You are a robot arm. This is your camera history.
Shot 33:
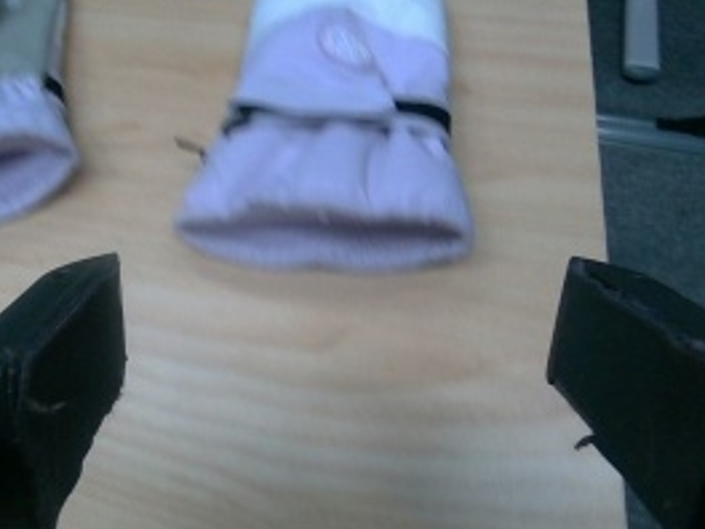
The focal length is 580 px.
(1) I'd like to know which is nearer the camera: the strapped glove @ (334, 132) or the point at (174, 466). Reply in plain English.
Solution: The point at (174, 466) is nearer the lens.
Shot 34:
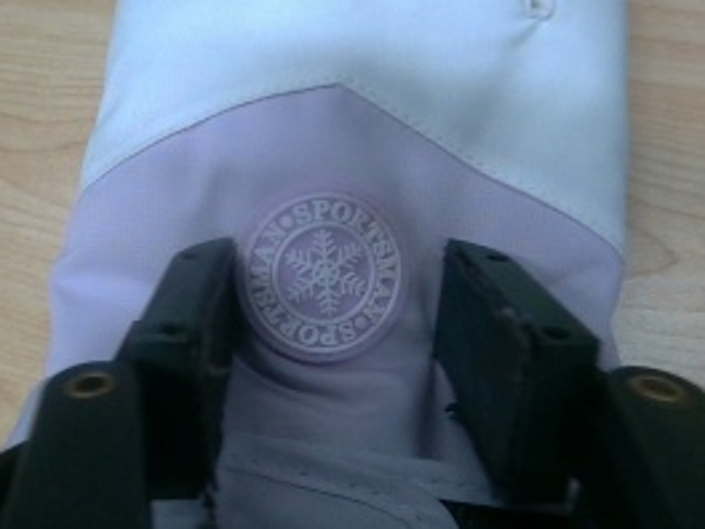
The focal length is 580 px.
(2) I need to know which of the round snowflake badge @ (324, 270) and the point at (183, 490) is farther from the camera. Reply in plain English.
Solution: That's the round snowflake badge @ (324, 270).
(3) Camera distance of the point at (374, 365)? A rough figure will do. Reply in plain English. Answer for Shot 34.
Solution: I'd estimate 4 inches.
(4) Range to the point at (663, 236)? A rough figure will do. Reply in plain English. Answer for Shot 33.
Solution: The point at (663, 236) sits about 43 inches away.
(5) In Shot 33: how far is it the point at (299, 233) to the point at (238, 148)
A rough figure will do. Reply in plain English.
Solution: Roughly 2 inches.
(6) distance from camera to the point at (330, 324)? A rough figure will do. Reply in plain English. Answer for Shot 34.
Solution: It's about 4 inches away.
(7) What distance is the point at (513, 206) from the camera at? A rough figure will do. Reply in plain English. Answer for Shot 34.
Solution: Depth: 4 inches.
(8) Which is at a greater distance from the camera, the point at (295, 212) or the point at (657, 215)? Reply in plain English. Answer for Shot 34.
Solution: The point at (657, 215) is the more distant one.
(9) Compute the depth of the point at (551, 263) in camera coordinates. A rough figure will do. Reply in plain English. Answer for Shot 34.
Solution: Its depth is about 4 inches.
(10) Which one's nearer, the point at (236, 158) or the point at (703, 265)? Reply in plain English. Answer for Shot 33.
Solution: The point at (236, 158) is closer.
